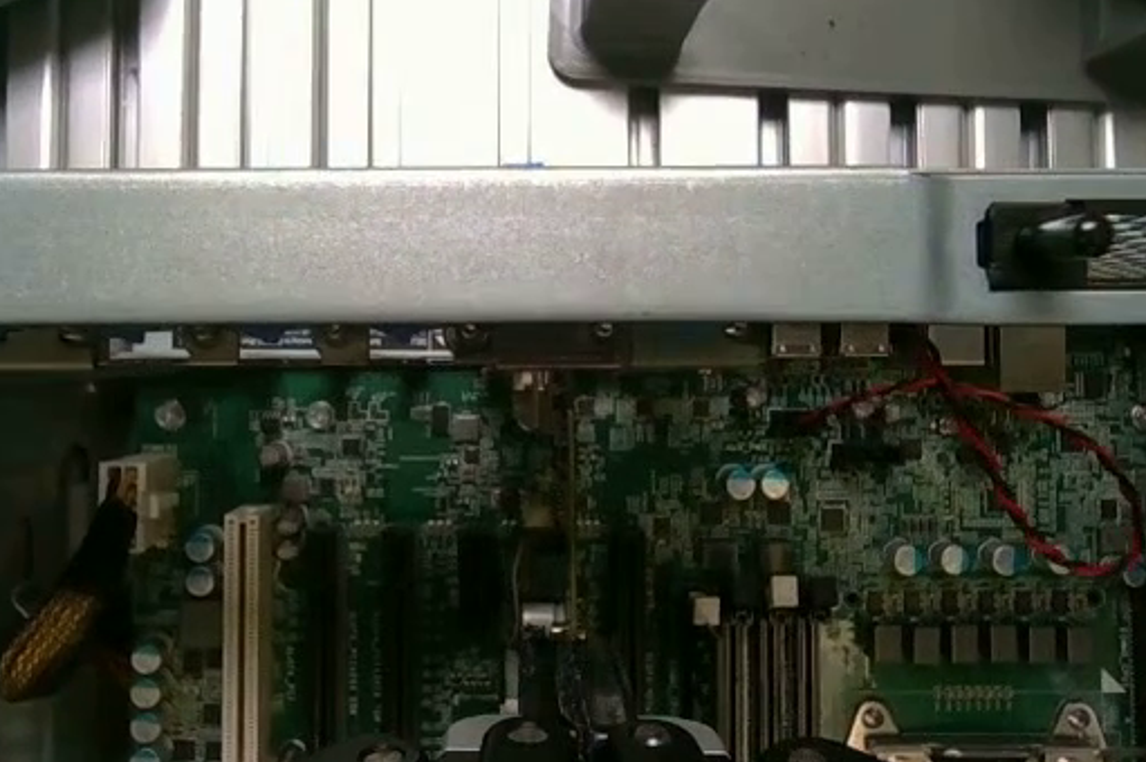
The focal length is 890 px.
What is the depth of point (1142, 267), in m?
0.095
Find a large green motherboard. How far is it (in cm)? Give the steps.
Location: (786, 579)
Endpoints: (135, 595), (1135, 595)
Span in pixels = 1135 - 135 = 1000 px
Actual span ≈ 27.6 cm
Depth = focal length * actual span / span in pixels = 890 * 27.6 / 1000 = 24.6 cm
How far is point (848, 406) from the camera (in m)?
0.237
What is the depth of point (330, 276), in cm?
9.4
